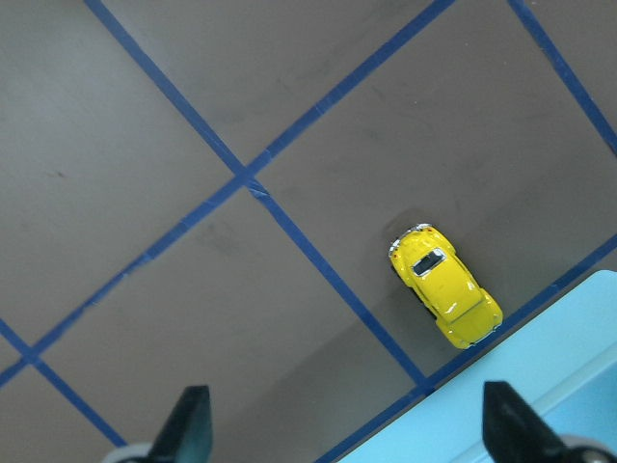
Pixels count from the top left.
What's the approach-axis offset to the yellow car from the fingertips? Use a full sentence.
The approach depth from the fingertips to the yellow car is about 182 mm.
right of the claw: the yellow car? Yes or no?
Yes.
